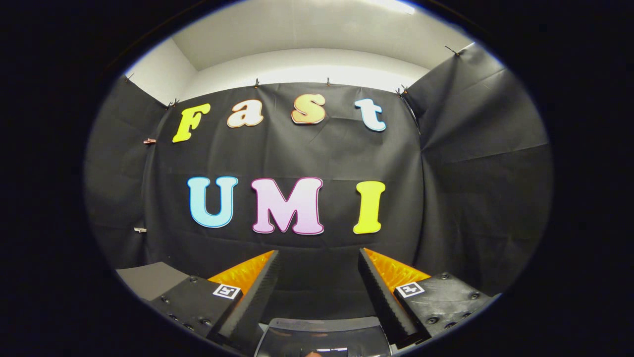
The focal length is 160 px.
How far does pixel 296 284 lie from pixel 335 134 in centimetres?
94.5

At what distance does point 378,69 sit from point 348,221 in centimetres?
141.0

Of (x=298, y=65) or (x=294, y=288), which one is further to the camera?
(x=298, y=65)

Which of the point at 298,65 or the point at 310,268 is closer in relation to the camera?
the point at 310,268

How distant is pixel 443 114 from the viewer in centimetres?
61.1

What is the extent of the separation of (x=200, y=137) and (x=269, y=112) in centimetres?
47.6

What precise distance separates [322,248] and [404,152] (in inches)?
29.54

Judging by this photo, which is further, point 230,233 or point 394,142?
point 394,142

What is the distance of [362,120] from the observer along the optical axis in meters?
0.866

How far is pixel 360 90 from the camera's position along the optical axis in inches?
35.79

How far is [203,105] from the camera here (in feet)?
2.600

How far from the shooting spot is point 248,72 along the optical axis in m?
0.881

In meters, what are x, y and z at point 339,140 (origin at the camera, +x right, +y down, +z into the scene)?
(0.101, -0.273, 0.834)

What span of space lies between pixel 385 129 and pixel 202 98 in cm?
134.0

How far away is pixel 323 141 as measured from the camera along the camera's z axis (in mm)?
828

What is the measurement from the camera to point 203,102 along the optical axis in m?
0.803

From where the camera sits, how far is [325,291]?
2.287ft

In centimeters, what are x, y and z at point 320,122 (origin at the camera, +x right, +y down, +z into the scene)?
(0.0, -39.9, 84.4)

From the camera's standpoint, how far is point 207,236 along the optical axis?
69.4 cm

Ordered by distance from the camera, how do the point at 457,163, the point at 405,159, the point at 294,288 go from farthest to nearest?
the point at 405,159 → the point at 294,288 → the point at 457,163

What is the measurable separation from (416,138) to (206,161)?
1.267 metres

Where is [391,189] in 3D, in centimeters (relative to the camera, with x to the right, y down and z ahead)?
(38.0, 2.4, 80.7)

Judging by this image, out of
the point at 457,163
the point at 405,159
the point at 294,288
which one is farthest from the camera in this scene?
the point at 405,159
